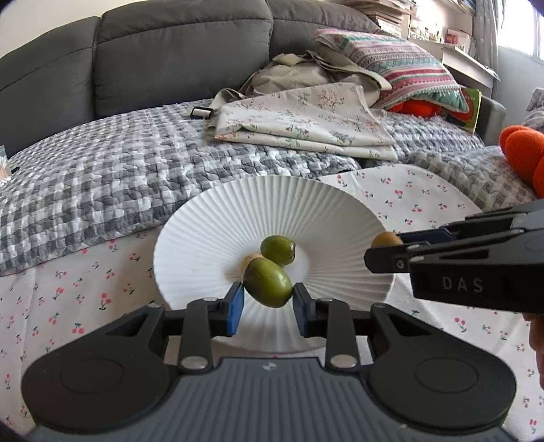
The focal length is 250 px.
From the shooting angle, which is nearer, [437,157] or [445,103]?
[437,157]

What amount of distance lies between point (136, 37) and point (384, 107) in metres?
0.75

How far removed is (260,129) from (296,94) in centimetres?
20.2

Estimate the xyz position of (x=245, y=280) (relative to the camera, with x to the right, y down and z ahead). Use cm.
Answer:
(-1.4, 3.1, 15.0)

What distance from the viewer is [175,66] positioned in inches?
23.41

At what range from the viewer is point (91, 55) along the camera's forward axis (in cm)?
51.3

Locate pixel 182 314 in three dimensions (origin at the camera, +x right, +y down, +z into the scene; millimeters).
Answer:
(-34, 34, 92)

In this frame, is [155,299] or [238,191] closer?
[155,299]

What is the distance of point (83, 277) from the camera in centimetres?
22.6

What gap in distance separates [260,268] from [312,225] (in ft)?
0.45

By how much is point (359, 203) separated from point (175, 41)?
2.370ft

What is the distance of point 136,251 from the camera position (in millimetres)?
256

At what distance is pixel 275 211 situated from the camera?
0.939 feet

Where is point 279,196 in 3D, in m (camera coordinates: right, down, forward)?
(0.013, -0.037, 0.294)

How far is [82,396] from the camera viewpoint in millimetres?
38

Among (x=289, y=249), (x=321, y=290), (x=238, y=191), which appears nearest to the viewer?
(x=321, y=290)

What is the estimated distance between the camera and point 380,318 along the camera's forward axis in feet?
0.27

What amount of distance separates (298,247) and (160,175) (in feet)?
0.64

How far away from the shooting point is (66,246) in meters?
0.24

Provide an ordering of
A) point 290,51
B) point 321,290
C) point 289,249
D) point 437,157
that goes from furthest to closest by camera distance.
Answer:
point 290,51, point 437,157, point 289,249, point 321,290

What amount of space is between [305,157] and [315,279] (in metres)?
0.20

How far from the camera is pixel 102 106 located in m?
0.58
